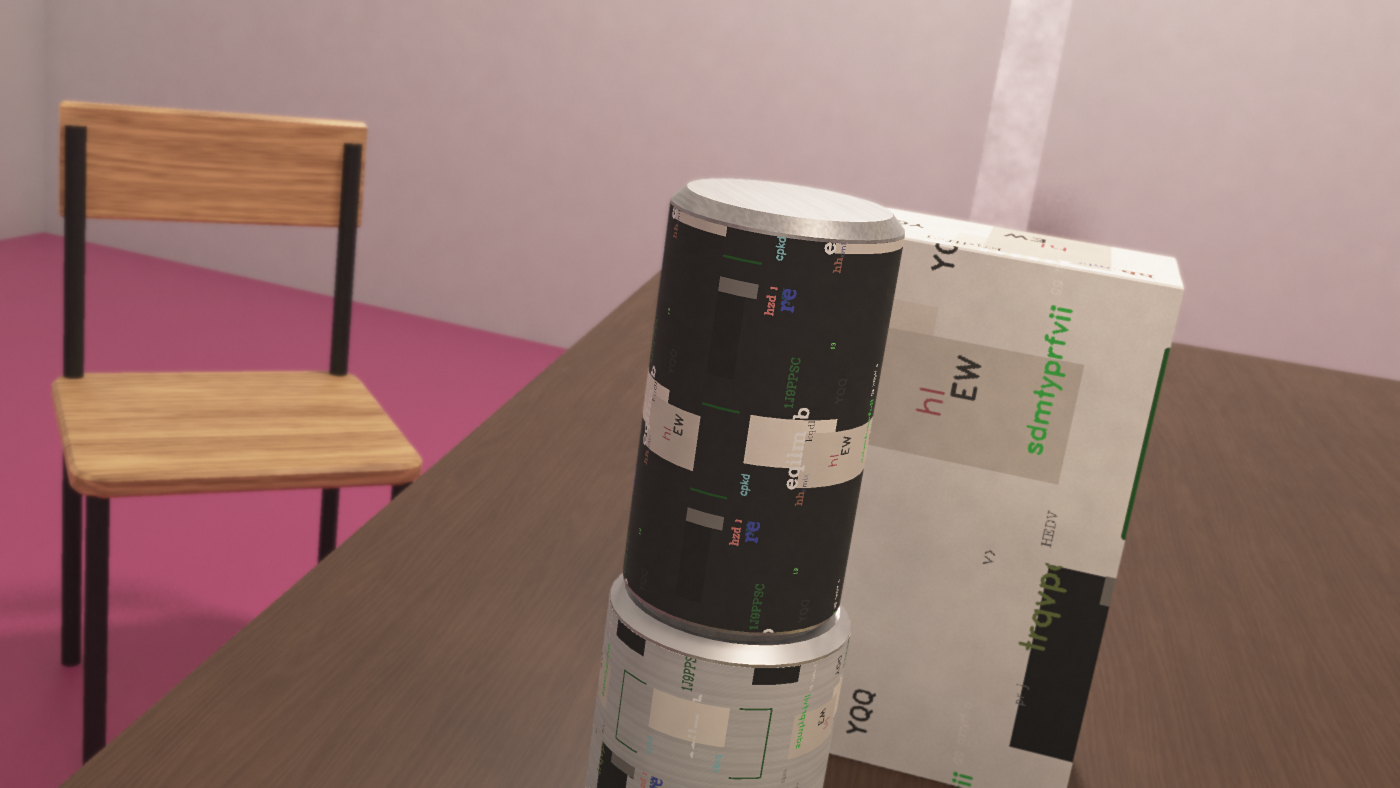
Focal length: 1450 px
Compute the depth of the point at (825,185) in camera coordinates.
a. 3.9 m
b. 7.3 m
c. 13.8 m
a
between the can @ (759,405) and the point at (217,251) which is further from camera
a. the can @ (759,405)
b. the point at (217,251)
b
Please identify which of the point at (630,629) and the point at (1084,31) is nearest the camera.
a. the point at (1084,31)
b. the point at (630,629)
b
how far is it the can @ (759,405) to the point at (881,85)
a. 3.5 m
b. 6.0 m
a
